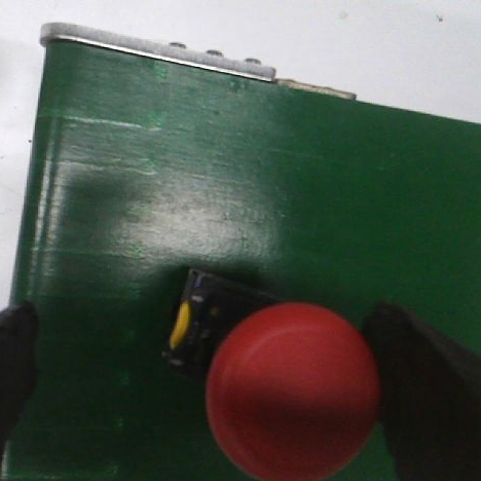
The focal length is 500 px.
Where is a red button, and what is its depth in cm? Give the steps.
Position in the image: (295, 390)
Opposite edges: (207, 394), (378, 394)
Size in the image = 378 - 207 = 171 px
Real size ≈ 3.9 cm
Depth = focal length * real size / size in the image = 500 * 3.9 / 171 = 11.4 cm
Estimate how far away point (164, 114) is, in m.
0.17
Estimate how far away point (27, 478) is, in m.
0.17
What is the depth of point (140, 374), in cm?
17.4
